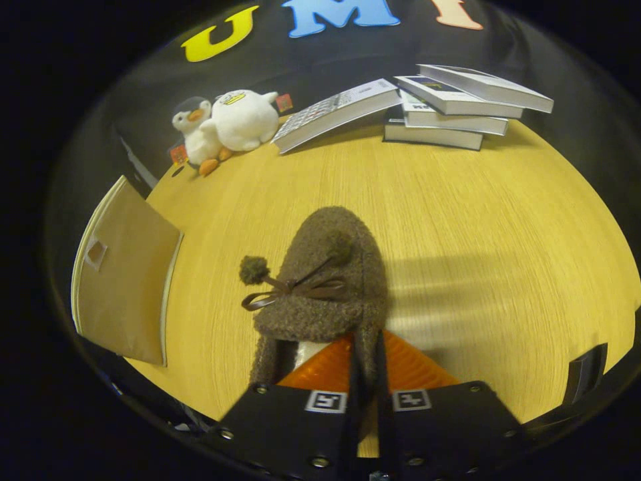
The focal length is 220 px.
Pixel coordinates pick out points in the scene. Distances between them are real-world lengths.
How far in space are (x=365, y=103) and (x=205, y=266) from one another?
0.372 m

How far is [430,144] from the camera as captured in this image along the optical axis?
29.4cm

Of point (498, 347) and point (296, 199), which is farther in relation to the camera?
point (296, 199)

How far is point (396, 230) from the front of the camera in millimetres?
227

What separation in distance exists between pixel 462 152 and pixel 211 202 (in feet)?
1.473

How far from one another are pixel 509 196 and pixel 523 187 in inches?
1.67

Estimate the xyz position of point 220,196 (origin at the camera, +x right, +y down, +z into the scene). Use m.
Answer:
(-0.194, -0.096, 0.381)

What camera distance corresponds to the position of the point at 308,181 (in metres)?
0.319

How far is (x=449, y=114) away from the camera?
0.210 m

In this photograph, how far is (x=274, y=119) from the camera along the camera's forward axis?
44.0 centimetres

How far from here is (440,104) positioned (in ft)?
0.686

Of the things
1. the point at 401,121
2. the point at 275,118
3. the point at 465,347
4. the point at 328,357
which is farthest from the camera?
the point at 275,118

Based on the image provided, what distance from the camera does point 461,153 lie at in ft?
0.880

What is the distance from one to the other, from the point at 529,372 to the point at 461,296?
12.2 cm

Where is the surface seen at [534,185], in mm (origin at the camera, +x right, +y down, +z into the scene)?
(306, -103, 196)

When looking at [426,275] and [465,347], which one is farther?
[426,275]

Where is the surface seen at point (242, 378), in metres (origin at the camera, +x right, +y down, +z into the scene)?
(-0.097, 0.168, 0.184)

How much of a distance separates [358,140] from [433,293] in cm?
31.2

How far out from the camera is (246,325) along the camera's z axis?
0.220 metres

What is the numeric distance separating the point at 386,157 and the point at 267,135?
304mm

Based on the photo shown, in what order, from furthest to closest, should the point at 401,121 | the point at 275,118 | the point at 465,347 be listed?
the point at 275,118
the point at 401,121
the point at 465,347

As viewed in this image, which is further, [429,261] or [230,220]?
[230,220]

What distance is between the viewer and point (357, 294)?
0.145m
